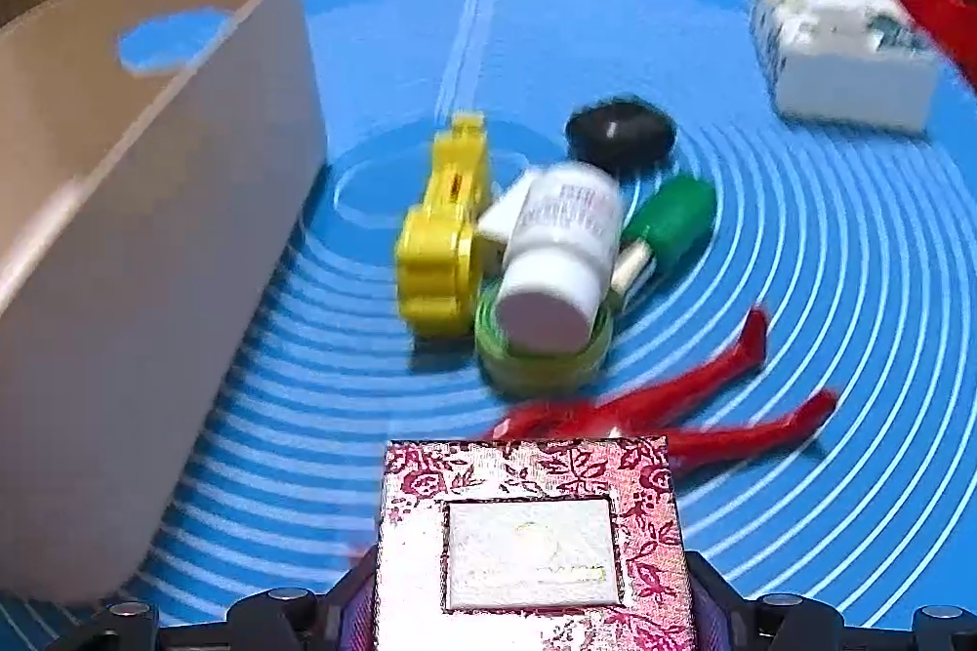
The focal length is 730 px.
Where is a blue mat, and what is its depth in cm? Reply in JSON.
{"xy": [886, 320], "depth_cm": 27.6}
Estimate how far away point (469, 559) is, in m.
0.116
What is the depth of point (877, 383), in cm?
25.7
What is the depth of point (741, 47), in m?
0.429
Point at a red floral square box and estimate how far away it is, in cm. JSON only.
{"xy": [530, 564], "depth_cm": 11.5}
